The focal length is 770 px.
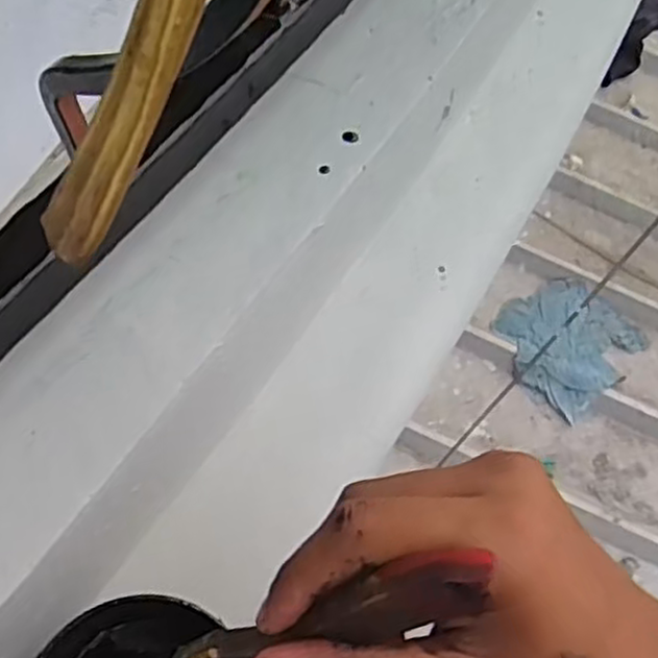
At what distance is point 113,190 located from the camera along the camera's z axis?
0.14 m

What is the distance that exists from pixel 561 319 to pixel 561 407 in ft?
0.63

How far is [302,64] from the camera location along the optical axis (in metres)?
0.45

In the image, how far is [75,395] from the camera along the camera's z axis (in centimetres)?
34.5

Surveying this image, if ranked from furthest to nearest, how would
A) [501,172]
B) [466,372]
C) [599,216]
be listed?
[599,216] > [466,372] > [501,172]

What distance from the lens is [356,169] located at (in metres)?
0.41

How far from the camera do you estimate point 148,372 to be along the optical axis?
351 millimetres

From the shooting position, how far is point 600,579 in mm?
230

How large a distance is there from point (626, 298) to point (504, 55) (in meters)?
1.19

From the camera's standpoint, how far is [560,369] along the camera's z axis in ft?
5.23

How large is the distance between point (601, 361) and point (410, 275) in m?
1.24

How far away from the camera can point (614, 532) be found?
146.0 cm

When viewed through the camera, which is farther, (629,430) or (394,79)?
(629,430)

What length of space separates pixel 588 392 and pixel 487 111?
44.27 inches

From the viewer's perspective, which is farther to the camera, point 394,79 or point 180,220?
point 394,79

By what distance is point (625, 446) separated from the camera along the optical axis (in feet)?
5.12

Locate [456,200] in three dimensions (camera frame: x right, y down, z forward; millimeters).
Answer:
(91, -92, 552)

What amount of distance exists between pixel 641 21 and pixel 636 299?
0.89 m

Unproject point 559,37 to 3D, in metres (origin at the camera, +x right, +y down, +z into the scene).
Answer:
(0.195, -0.247, 0.655)

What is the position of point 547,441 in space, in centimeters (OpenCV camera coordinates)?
(44.4, 22.8, 155.8)

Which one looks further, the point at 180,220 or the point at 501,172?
the point at 501,172

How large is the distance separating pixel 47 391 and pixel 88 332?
0.03 metres

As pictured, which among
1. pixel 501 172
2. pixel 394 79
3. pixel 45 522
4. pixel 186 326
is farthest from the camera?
pixel 501 172
